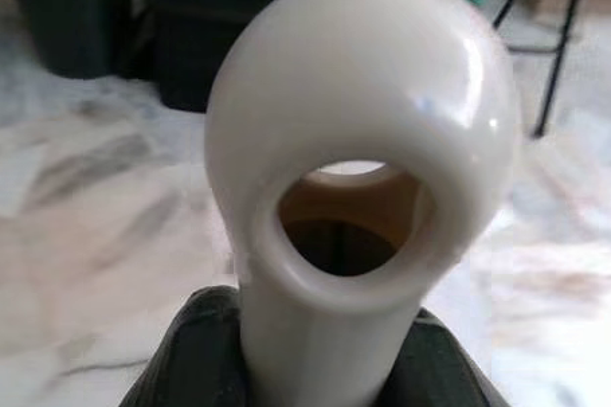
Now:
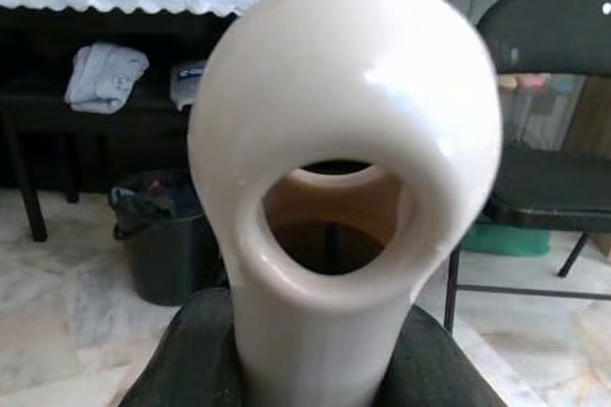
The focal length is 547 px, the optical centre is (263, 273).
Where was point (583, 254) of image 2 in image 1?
[513, 12]
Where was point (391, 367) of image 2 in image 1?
on the gripper
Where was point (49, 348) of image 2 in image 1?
out of view
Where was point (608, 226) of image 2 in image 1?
out of view
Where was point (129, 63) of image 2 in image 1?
out of view
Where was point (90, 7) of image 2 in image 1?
out of view
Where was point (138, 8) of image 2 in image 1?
out of view
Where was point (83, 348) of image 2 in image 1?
out of view
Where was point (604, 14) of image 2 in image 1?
out of view
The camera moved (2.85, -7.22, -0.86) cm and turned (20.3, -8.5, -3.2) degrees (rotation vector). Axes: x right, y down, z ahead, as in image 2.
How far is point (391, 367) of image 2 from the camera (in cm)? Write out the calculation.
Match in image 1: it moves with the camera, so can't triangulate
Depth by eye ~ 7.6 cm
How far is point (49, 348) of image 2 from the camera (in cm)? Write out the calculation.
Match in image 1: out of view, so can't triangulate
Depth by eye ~ 115.1 cm
